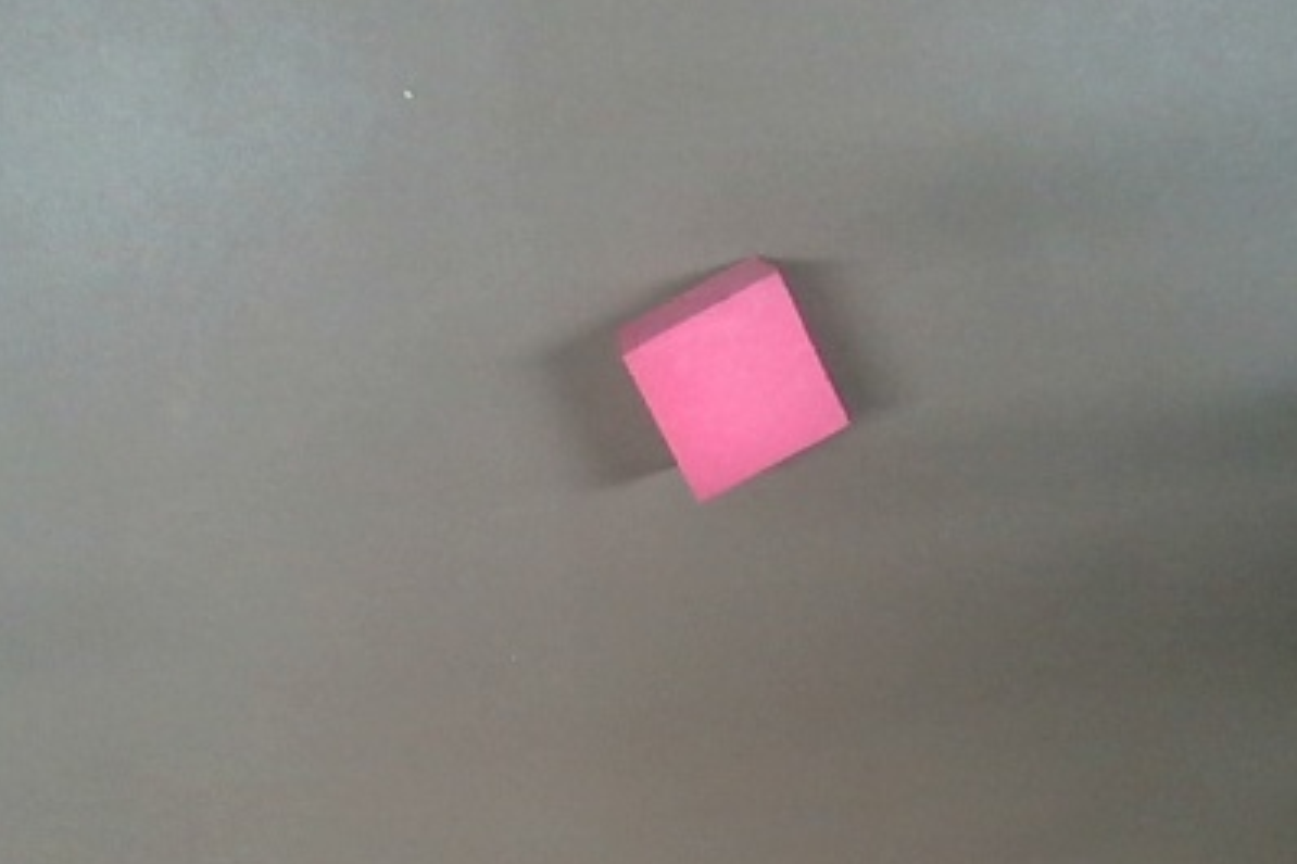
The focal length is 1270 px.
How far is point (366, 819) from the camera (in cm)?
54.8
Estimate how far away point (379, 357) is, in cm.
48.4
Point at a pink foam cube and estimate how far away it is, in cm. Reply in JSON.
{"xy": [725, 366], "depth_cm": 43.0}
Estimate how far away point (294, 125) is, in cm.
45.7
